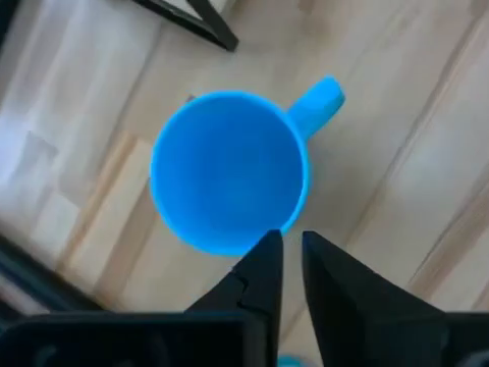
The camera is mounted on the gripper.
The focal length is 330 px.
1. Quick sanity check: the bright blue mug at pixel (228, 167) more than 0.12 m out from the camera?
Yes.
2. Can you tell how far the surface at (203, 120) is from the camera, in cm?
19.2 cm.
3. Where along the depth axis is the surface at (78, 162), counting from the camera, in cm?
30.5 cm.
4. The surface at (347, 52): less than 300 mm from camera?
Yes.
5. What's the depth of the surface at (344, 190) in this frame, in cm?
26.0 cm.
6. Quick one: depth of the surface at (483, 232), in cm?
24.0 cm.
